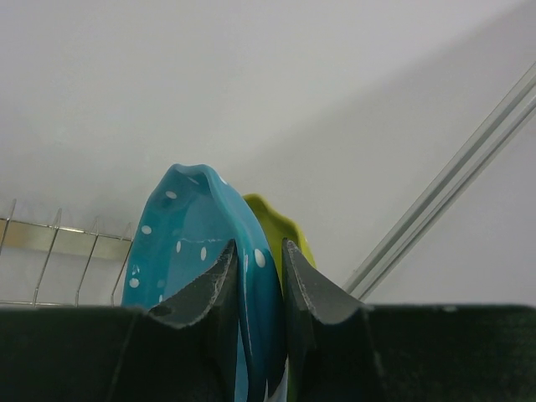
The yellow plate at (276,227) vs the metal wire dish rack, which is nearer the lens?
Closer: the yellow plate
